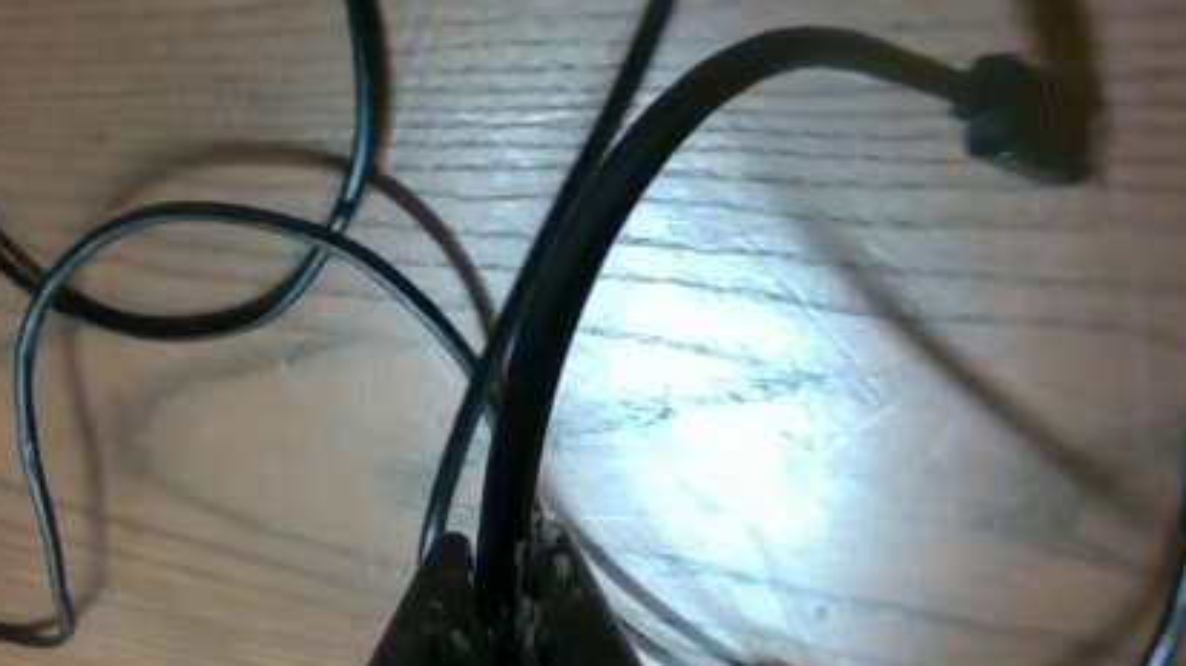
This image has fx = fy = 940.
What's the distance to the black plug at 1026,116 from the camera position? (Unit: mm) about 158 mm
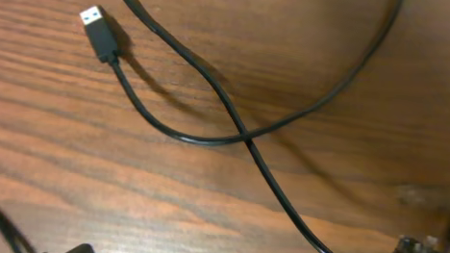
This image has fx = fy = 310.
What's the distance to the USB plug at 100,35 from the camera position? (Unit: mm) about 191 mm
